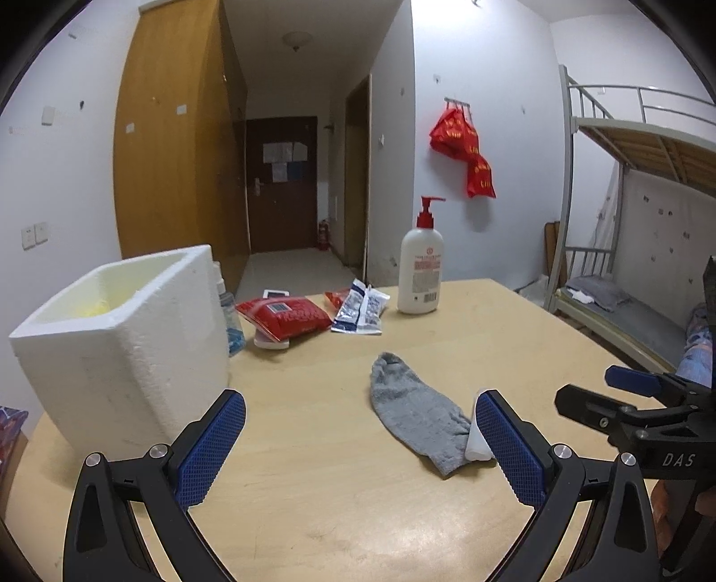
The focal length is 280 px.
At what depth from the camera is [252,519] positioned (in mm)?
154

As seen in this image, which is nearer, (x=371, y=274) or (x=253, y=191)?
(x=371, y=274)

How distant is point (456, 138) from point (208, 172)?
1.582 metres

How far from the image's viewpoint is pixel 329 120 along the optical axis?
3.265 meters

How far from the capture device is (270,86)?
9.160 ft

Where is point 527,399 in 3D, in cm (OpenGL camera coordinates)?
(20.0, -10.4, -27.2)

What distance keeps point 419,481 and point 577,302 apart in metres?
1.548

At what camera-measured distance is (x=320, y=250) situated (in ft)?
12.905

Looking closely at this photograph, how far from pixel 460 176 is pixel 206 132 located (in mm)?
1673

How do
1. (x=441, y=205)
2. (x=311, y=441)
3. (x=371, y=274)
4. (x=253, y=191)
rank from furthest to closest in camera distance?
(x=253, y=191), (x=371, y=274), (x=441, y=205), (x=311, y=441)

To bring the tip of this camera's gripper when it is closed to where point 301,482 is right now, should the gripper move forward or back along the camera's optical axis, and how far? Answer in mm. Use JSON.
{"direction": "forward", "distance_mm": 62}

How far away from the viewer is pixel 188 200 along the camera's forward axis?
1.244 m

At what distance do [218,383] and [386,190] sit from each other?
1925mm

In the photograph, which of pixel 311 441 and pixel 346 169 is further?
pixel 346 169

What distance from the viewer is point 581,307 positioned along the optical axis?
1.165 m

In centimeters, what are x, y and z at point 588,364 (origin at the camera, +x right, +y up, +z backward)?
(36.4, -8.3, -32.0)

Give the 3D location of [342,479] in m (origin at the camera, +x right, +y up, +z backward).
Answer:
(-0.015, -0.139, -0.198)

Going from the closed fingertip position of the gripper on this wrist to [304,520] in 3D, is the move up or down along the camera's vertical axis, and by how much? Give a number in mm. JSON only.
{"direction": "down", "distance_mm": 122}

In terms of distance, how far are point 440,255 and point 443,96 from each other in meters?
1.547

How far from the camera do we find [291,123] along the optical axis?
319.2 centimetres

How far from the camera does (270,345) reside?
1.163 feet

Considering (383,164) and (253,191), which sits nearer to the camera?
(383,164)

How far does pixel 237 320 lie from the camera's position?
0.357 m

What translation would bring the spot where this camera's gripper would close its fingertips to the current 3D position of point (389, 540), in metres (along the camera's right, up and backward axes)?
(0.022, -0.129, -0.016)

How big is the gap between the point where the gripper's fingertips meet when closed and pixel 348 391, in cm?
17.8

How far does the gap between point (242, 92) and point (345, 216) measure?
2.220 m

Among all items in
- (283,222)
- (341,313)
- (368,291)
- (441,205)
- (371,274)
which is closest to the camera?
(341,313)
